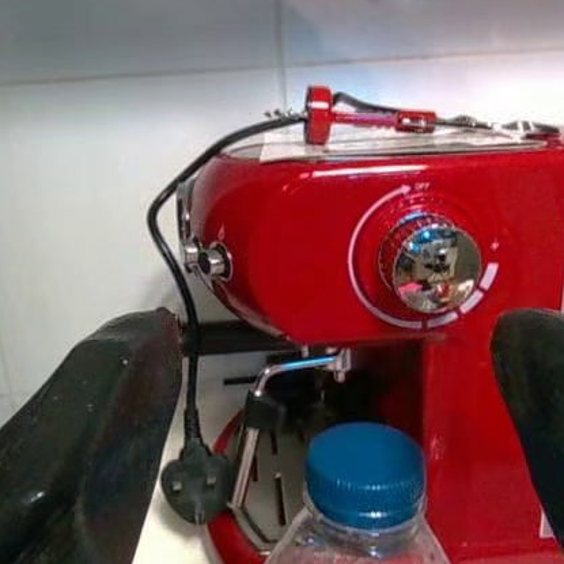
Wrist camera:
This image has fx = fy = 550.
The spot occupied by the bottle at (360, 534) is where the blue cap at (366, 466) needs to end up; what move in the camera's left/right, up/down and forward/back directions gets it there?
left by 0.2 cm; down by 1.5 cm; back by 0.4 cm
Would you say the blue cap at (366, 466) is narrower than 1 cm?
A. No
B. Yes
A. No
